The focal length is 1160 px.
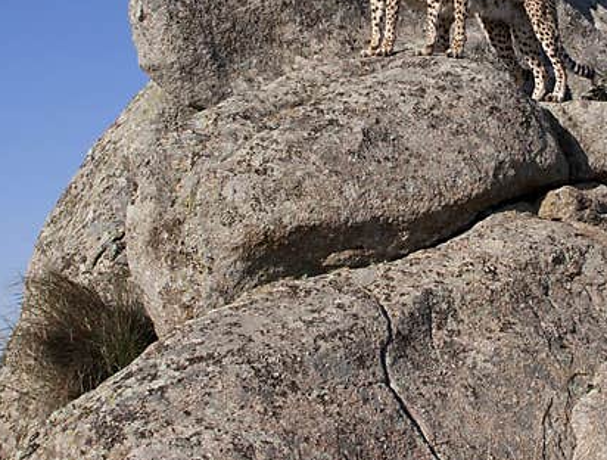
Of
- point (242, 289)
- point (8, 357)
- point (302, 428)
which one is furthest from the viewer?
point (8, 357)

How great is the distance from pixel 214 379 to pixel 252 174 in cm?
185

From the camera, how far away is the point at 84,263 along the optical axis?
11.9 meters

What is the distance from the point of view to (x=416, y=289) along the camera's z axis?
323 inches

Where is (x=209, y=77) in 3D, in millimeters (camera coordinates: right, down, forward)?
(-944, -1553, 11922)

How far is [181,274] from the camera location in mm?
8856

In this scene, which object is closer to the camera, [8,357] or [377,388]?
[377,388]

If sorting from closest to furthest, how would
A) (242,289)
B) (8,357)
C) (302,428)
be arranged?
(302,428) → (242,289) → (8,357)

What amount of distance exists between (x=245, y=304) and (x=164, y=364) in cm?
87

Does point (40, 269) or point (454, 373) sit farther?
point (40, 269)

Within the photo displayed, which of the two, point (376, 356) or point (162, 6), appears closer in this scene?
point (376, 356)

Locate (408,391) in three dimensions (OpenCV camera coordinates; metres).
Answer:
(0.69, 1.06, 7.56)

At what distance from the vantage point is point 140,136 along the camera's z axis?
1242cm

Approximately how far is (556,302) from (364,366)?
1.67 metres

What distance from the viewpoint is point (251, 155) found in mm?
8773

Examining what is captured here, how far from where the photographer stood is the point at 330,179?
8.61m

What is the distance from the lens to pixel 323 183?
8581 mm

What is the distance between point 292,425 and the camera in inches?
281

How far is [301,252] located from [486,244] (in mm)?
1417

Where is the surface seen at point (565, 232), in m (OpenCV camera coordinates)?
(2.05, 0.02, 8.94)

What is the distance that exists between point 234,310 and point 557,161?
126 inches

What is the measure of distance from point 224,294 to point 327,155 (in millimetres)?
1280

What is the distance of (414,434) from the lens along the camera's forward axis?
7.34m
